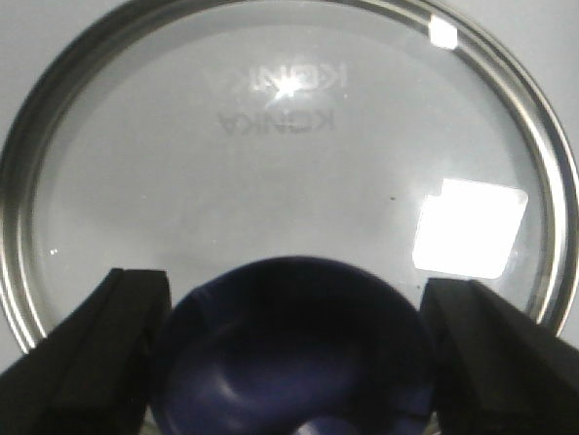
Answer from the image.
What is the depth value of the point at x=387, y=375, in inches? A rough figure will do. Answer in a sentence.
The camera is separated from the point at x=387, y=375 by 4in.
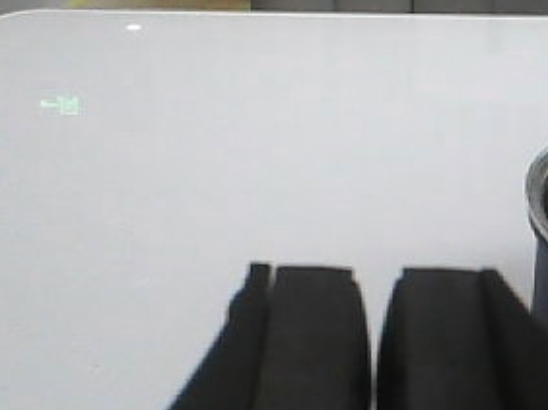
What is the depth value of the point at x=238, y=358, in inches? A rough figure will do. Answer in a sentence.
The camera is separated from the point at x=238, y=358 by 4in.
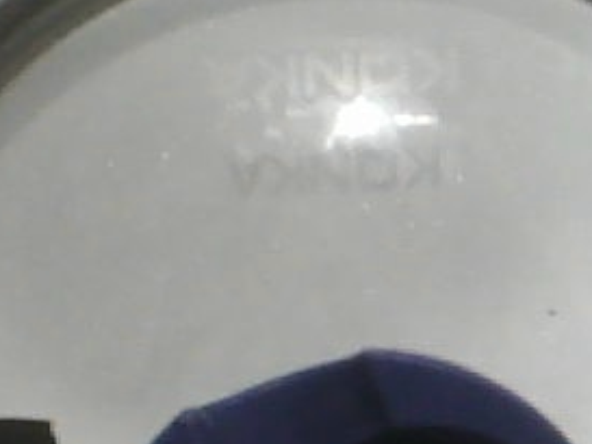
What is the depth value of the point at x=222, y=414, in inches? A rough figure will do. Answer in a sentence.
The camera is separated from the point at x=222, y=414 by 5in.
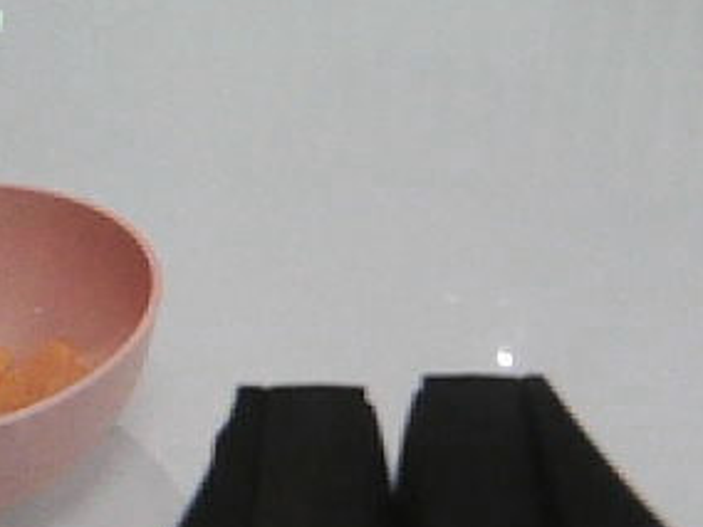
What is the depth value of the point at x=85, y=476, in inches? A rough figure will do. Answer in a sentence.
The camera is separated from the point at x=85, y=476 by 15in.
